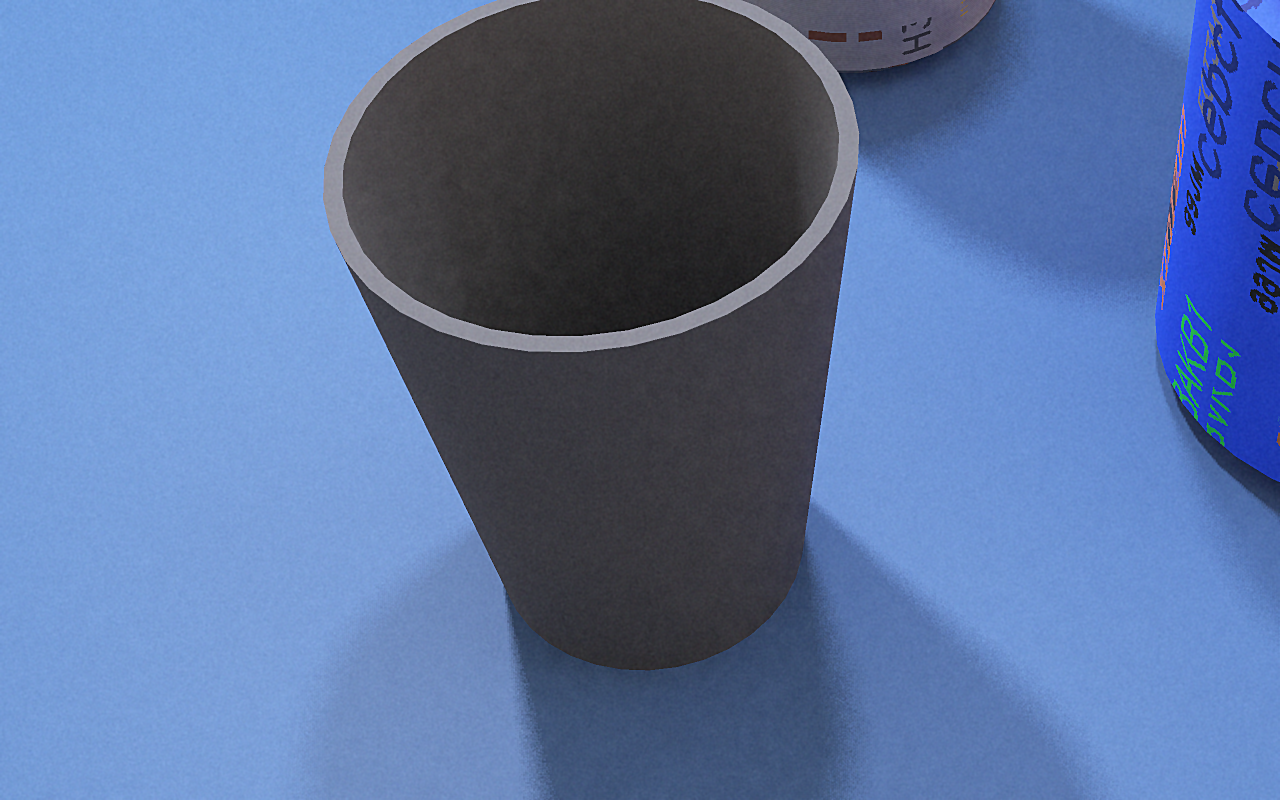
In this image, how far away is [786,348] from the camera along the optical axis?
314 millimetres

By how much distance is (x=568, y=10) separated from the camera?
1.135ft

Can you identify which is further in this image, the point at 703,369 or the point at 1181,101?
the point at 1181,101

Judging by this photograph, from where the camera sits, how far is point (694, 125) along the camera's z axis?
35.7 cm

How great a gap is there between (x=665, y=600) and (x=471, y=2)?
203 millimetres

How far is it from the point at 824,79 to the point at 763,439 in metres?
0.057

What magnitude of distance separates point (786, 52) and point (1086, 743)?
128mm

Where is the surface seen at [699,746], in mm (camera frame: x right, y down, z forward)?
(10, 60, 366)

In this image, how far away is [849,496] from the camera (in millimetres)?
398

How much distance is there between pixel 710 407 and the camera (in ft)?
1.023

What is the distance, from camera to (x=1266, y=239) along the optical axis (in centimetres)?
34.6

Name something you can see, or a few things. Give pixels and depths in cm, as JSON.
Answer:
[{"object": "cup", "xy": [600, 230], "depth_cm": 37.7}]

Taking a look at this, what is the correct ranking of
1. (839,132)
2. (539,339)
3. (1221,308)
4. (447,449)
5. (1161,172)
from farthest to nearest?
(1161,172) > (1221,308) > (447,449) > (839,132) > (539,339)

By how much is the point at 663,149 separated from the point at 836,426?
75 mm

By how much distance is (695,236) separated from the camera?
0.374 m

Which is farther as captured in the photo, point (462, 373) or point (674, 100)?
point (674, 100)

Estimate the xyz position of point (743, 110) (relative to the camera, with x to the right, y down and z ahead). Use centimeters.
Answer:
(1.7, -4.8, 34.9)

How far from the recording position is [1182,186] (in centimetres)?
37.1
